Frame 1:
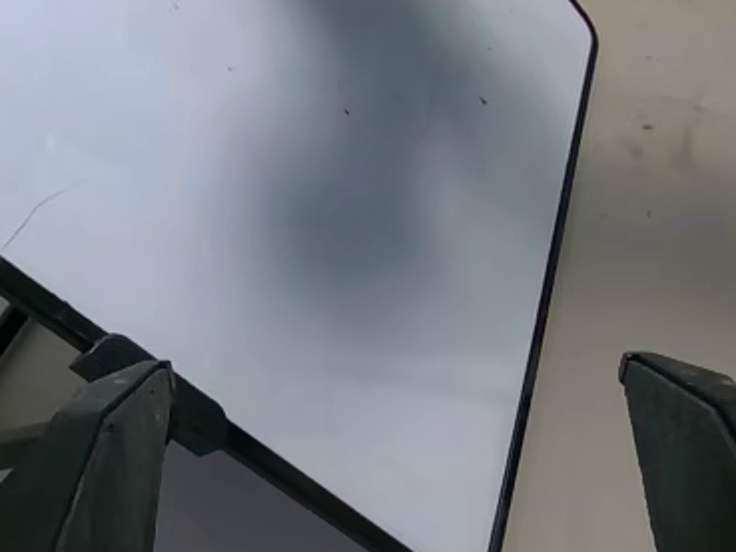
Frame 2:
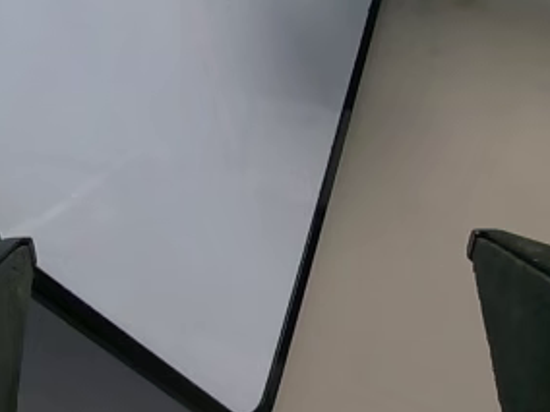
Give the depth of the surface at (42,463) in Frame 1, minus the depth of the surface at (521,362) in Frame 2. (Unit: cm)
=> -2.1 cm.
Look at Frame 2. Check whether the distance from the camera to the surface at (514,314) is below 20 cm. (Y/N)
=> Y.
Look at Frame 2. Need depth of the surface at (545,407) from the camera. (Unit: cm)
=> About 9.9 cm.
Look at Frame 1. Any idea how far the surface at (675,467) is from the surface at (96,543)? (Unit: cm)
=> About 7.2 cm.
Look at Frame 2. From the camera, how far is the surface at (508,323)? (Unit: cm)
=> About 11.0 cm.
